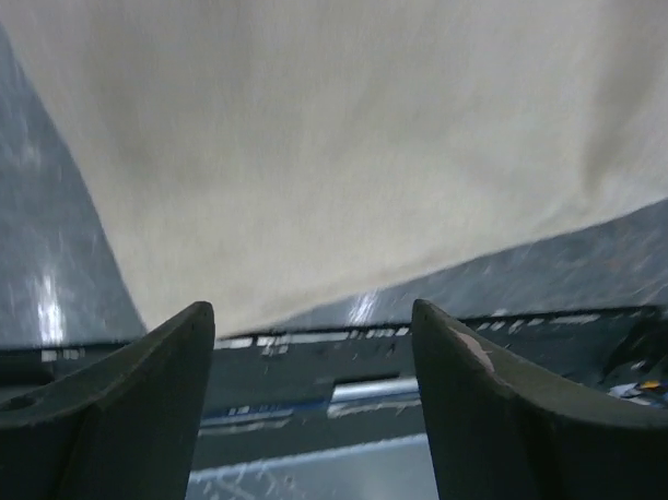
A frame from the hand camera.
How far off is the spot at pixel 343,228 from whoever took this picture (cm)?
Its depth is about 22.5 cm.
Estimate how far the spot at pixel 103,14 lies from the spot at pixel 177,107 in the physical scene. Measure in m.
They're about 0.036 m apart.
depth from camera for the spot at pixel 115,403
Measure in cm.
That's 7.4 cm.
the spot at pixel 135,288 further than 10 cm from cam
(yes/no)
Yes
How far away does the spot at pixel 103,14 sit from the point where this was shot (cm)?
14.2 cm or so.
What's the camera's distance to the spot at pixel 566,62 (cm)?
Estimated at 21.1 cm.
